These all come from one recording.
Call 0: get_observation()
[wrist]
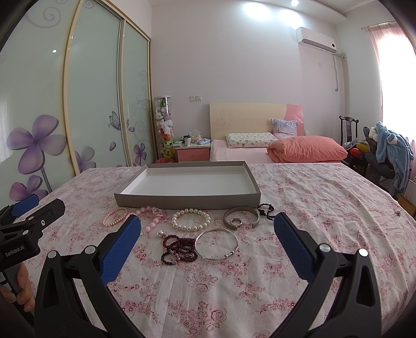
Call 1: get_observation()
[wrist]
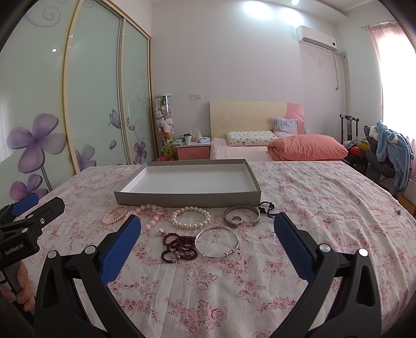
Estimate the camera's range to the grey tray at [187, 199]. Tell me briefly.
About 311 mm from the camera.
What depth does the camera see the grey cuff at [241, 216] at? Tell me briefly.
Around 285 mm.
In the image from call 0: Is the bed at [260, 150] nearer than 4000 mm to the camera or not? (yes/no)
Yes.
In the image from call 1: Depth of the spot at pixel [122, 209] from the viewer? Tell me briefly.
It's 316 mm away.
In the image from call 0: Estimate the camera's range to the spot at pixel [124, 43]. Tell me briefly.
Its depth is about 1186 mm.
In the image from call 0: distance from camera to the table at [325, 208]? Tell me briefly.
The camera is 275 mm from the table at [325, 208].
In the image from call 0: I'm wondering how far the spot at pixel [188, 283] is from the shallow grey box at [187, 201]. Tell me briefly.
Best guess: 167 mm.
